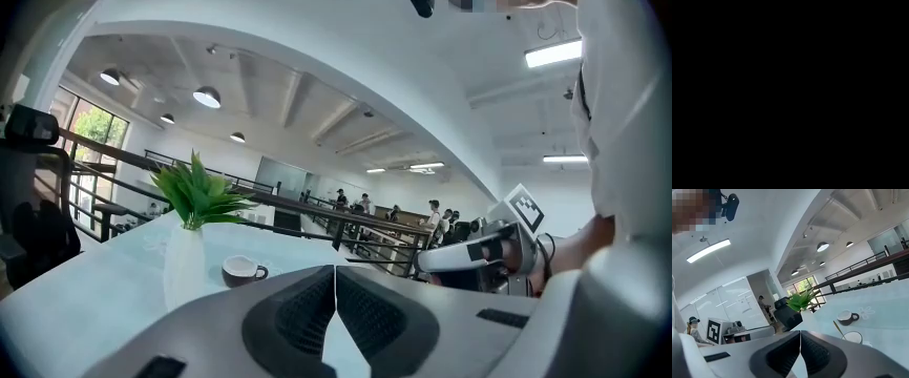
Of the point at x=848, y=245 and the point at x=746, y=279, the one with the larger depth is the point at x=848, y=245.
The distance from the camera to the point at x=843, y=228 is 3.8m.
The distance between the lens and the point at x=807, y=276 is 6.0m.
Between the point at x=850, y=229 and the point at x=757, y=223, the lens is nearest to the point at x=757, y=223.
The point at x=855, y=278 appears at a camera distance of 4.6m.
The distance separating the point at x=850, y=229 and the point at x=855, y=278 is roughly 3.3m.
